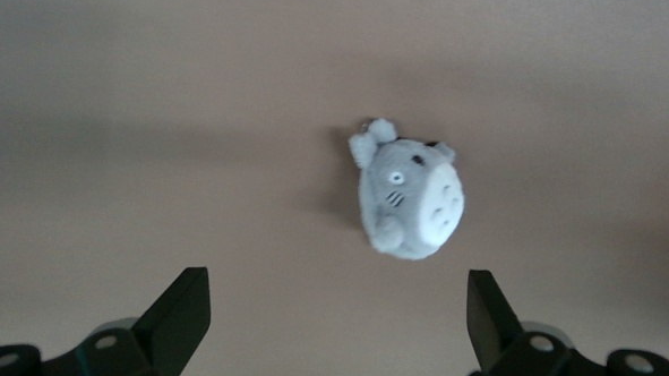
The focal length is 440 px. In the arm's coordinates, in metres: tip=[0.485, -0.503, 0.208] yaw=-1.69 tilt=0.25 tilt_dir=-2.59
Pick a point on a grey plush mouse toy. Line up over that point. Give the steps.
Grey plush mouse toy: at (411, 190)
Where the gripper would land: (313, 135)
Gap right in the image ~ 0.067 m
Gap up in the image ~ -0.029 m
Image right, in the arm's axes = (cos(yaw), sin(yaw)) = (cos(-1.69), sin(-1.69)) = (-0.119, -0.993)
Image up, in the arm's axes = (-sin(yaw), cos(yaw)) = (0.993, -0.119)
Move = gap right * image right + gap up * image up = 0.067 * (-0.119, -0.993) + (-0.029) * (0.993, -0.119) = (-0.037, -0.063) m
Target = tip + move = (0.485, -0.503) + (-0.037, -0.063) = (0.448, -0.566) m
Length of the move = sqrt((-0.037)**2 + (-0.063)**2) = 0.073 m
Already lined up (within 0.02 m)? 0.073 >= 0.02, so no
